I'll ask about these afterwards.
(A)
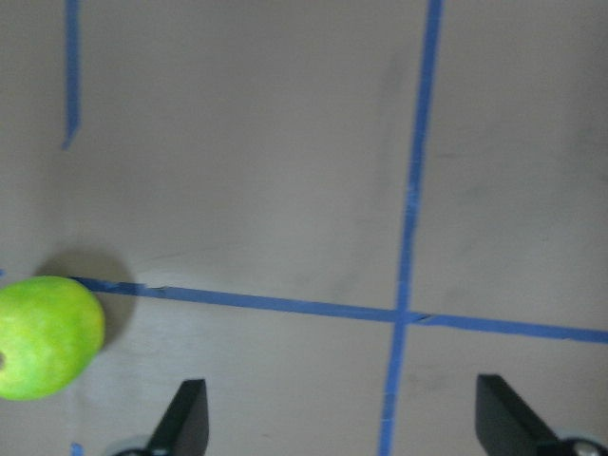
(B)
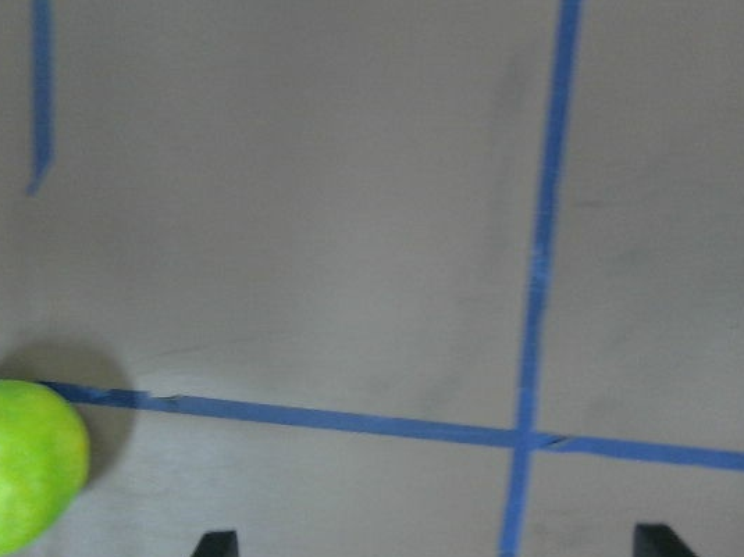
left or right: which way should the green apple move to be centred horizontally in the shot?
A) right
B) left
A
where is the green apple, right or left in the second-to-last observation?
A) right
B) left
B
